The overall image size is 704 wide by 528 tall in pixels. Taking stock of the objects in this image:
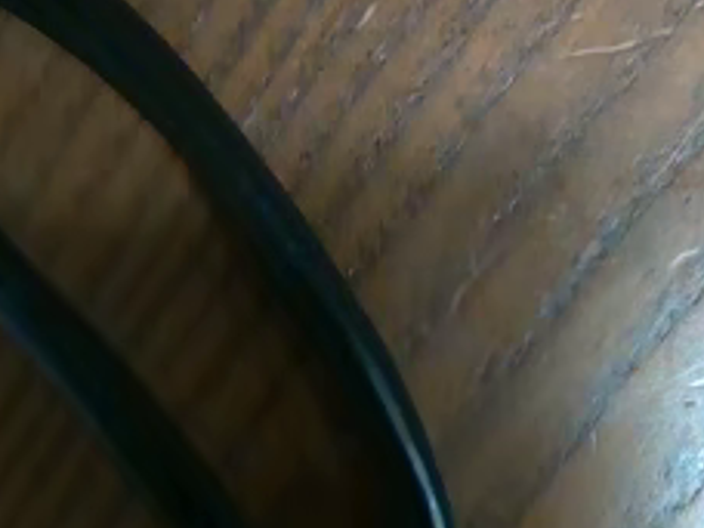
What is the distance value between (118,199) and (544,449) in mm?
45

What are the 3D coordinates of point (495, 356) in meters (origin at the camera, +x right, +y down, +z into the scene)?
(0.013, 0.009, 0.092)

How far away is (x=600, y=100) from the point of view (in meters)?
0.089

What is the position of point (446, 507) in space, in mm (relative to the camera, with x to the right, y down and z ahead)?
(9, 23, 92)

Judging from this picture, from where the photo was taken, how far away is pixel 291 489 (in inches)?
3.69

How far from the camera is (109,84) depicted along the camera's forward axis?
91 millimetres

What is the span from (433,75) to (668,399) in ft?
0.121

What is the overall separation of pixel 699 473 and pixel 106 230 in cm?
5.9

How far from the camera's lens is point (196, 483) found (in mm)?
93

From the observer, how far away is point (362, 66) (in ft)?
0.296

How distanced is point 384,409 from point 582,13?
39 millimetres

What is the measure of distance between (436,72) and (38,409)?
0.157 feet

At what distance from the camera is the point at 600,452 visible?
0.302 ft

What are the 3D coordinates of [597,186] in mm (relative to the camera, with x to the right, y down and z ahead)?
(22, -7, 90)

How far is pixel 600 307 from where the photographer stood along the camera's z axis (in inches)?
3.57

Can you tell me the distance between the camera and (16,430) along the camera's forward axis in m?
0.095

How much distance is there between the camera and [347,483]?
93mm
